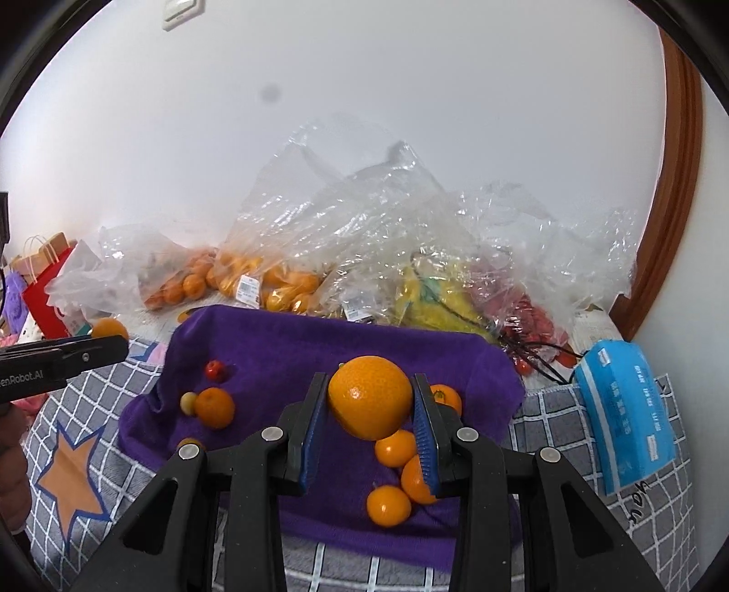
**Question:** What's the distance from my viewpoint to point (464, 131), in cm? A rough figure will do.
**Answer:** 29 centimeters

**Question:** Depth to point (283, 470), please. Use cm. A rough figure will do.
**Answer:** 7 centimeters

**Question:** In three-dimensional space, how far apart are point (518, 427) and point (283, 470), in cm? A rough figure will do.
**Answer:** 25 centimeters

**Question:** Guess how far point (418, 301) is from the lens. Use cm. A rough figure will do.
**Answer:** 32 centimeters

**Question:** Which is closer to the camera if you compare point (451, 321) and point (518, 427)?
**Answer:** Point (518, 427)

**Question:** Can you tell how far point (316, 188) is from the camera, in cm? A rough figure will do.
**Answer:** 31 centimeters

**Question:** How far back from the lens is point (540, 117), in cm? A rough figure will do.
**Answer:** 25 centimeters

